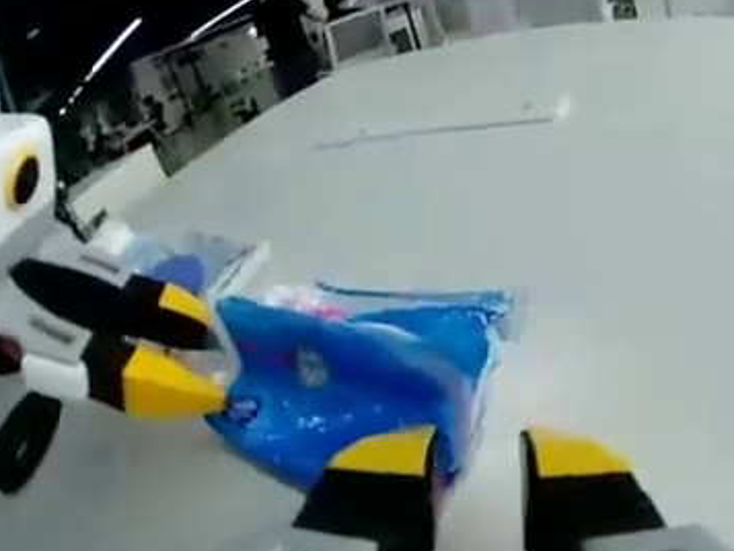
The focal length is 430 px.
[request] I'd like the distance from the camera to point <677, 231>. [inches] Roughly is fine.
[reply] 7 inches.
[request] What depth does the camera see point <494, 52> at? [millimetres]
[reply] 662 millimetres.
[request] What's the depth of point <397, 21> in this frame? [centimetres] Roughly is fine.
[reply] 297 centimetres.
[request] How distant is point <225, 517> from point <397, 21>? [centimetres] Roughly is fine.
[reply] 350 centimetres.
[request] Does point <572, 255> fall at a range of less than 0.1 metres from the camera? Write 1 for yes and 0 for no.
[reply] 0
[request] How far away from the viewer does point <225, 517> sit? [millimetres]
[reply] 156 millimetres.
